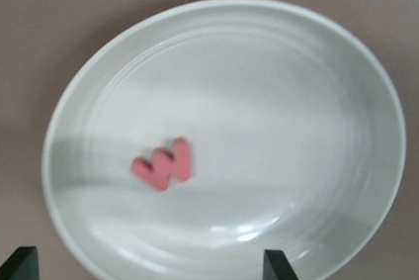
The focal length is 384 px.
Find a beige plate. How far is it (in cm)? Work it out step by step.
Location: (276, 108)
Edge pixels: (52, 218), (396, 91)
Size in the image = √((396 − 52)² + (218 − 91)²) = 367 px
True size ≈ 19.5 cm
Distance from the camera = focal length × true size / size in the image = 384 × 19.5 / 367 = 20.4 cm
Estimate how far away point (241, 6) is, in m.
0.173
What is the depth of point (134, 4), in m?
0.196
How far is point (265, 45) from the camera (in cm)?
19.9
